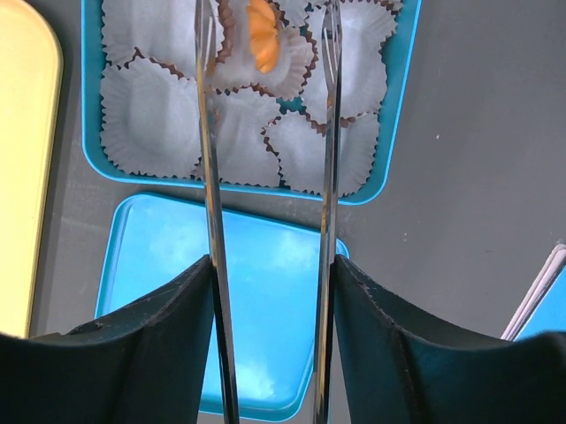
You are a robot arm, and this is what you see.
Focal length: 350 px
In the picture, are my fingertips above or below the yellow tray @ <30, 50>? Below.
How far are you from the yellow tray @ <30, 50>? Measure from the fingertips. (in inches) 8.8
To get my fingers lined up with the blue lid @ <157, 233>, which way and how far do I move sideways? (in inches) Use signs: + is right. -3.7
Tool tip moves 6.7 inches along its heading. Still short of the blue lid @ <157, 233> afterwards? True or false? False.
